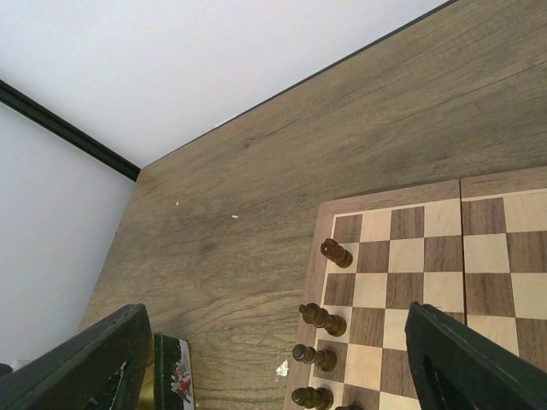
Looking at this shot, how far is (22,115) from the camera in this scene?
2.362 feet

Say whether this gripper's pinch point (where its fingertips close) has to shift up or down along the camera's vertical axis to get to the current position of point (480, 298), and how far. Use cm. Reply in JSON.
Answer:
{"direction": "down", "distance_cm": 3.2}

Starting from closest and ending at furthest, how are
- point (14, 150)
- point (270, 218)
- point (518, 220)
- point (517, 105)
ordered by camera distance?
point (518, 220) < point (517, 105) < point (270, 218) < point (14, 150)

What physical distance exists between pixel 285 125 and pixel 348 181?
18.4 centimetres

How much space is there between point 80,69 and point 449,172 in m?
0.672

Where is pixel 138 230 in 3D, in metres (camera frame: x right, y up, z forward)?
(-0.278, -0.052, 0.689)

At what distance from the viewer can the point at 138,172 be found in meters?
0.896

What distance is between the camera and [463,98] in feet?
1.167

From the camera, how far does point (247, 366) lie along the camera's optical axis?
36.1 centimetres

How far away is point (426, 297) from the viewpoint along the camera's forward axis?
0.848 feet

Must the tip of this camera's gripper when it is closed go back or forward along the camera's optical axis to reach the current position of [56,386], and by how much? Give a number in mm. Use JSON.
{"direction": "back", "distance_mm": 38}

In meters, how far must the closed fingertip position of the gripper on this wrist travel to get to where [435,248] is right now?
0.221

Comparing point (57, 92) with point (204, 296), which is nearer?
point (204, 296)

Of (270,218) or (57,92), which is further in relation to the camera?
(57,92)

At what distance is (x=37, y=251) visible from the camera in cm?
67.8

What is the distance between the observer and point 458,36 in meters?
0.404

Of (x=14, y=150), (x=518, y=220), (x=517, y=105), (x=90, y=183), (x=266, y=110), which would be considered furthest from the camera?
(x=90, y=183)

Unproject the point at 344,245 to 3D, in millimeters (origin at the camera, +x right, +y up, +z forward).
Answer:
(72, -40, 329)

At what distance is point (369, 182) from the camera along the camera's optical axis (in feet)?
1.246

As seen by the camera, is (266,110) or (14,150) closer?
(266,110)

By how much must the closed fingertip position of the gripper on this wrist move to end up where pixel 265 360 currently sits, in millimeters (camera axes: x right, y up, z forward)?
(-8, -130, 256)

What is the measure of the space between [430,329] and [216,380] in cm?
35.8

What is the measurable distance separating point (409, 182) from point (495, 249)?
0.392 feet

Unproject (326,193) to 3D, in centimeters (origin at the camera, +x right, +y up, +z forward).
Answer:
(6.8, 1.4, 41.2)

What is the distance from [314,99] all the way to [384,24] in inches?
6.11

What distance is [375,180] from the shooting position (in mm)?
376

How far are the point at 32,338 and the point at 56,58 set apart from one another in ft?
1.764
